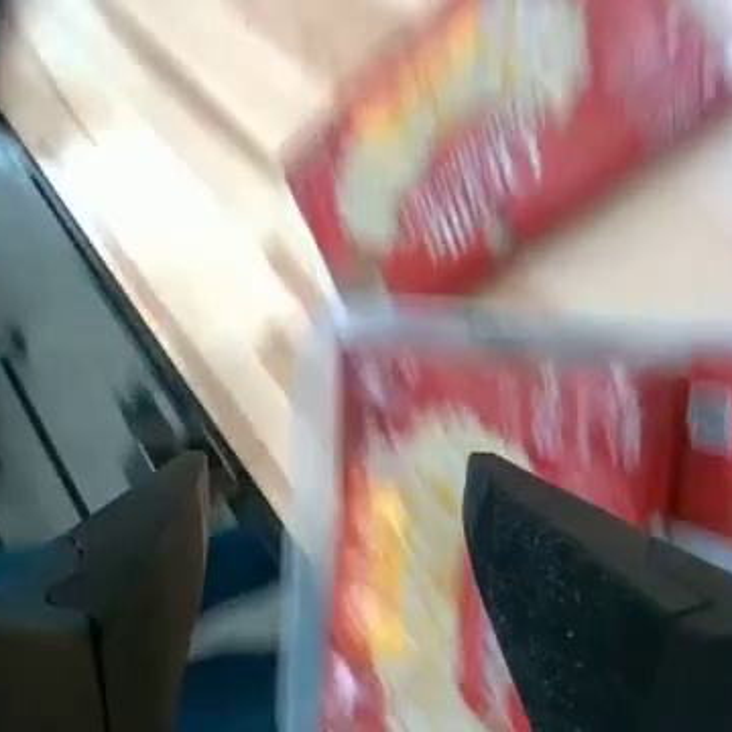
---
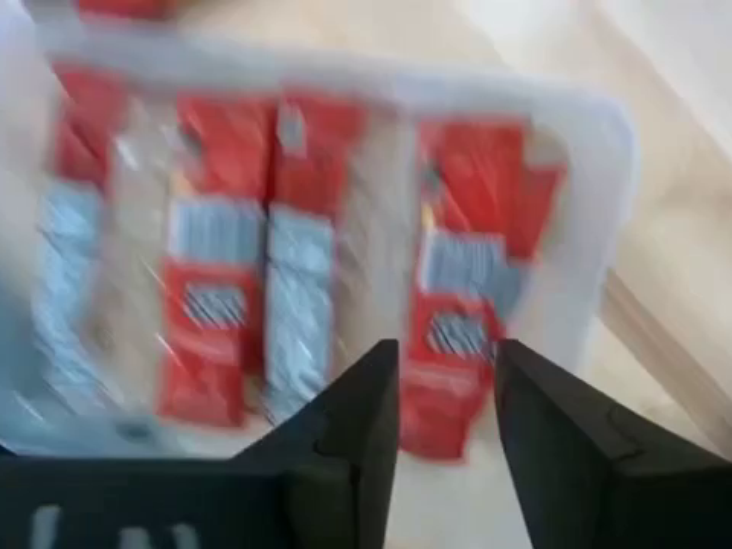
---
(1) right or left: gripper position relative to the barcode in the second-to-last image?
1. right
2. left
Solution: 2. left
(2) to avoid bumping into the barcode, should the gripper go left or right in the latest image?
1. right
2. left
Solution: 1. right
